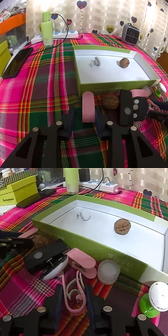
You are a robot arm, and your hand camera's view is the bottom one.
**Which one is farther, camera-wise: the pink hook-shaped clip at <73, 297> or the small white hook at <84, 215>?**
The small white hook

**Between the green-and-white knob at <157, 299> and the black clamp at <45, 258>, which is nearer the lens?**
The green-and-white knob

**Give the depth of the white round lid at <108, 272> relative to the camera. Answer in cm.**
Roughly 13.3 centimeters

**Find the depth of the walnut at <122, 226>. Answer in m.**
Roughly 0.192 meters

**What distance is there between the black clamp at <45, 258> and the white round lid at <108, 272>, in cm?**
Roughly 8.2 centimeters

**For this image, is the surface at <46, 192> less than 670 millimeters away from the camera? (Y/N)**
Y

